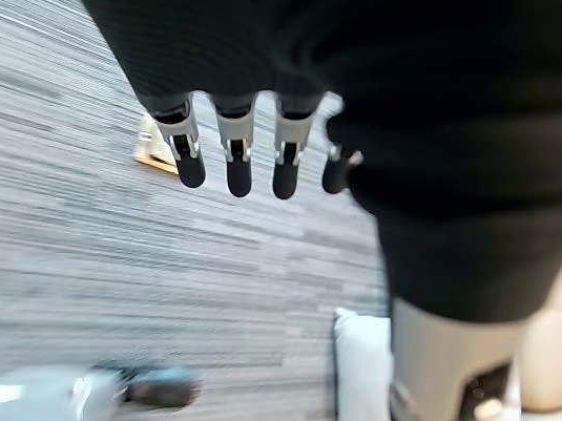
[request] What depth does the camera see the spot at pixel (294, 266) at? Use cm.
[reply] 77.9 cm
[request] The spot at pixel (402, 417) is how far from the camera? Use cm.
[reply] 7.2 cm
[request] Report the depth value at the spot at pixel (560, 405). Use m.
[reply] 0.679 m
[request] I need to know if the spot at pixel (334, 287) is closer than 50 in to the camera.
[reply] Yep
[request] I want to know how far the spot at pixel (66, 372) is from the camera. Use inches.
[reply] 19.5 in
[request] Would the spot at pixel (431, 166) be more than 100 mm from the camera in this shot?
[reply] Nope
